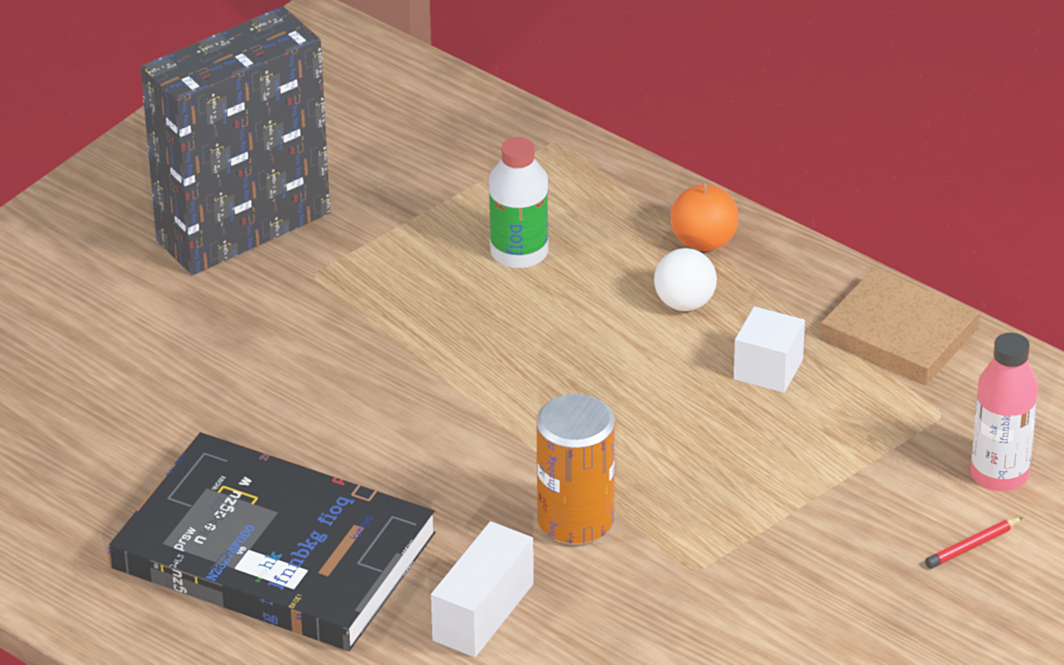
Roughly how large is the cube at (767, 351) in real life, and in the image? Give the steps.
Real span ≈ 6.6 cm
Endpoints: (759, 385), (778, 313)
Span in pixels = √((778 - 759)² + (385 - 313)²) = 74 px
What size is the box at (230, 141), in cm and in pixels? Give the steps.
Real span ≈ 16.7 cm
Endpoints: (147, 149), (325, 132)
Span in pixels = √((325 - 147)² + (149 - 132)²) = 179 px
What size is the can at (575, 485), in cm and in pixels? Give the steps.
Real span ≈ 13.2 cm
Endpoints: (575, 394), (575, 544)
Span in pixels = 544 - 394 = 150 px
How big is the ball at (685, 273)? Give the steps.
Real span ≈ 5.6 cm
Endpoints: (685, 248), (685, 310)
Span in pixels = 310 - 248 = 62 px
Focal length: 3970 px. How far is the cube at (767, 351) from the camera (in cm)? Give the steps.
Distance = focal length · real span / span in pixels = 3970 · 6.6 / 74 = 354.1 cm
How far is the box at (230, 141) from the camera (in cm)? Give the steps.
Distance = focal length · real span / span in pixels = 3970 · 16.7 / 179 = 370.4 cm
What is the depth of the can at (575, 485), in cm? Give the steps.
Distance = focal length · real span / span in pixels = 3970 · 13.2 / 150 = 349.4 cm
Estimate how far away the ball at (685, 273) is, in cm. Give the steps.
Distance = focal length · real span / span in pixels = 3970 · 5.6 / 62 = 358.6 cm
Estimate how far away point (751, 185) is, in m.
5.253
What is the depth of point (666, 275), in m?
3.601
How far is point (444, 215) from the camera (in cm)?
374.0
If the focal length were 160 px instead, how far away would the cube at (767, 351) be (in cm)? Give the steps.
Distance = focal length · real span / span in pixels = 160 · 6.6 / 74 = 14.3 cm
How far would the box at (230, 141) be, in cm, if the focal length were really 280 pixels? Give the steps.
Distance = focal length · real span / span in pixels = 280 · 16.7 / 179 = 26.1 cm
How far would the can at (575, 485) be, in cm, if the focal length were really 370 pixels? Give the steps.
Distance = focal length · real span / span in pixels = 370 · 13.2 / 150 = 32.6 cm
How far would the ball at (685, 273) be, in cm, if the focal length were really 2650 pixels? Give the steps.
Distance = focal length · real span / span in pixels = 2650 · 5.6 / 62 = 239.4 cm
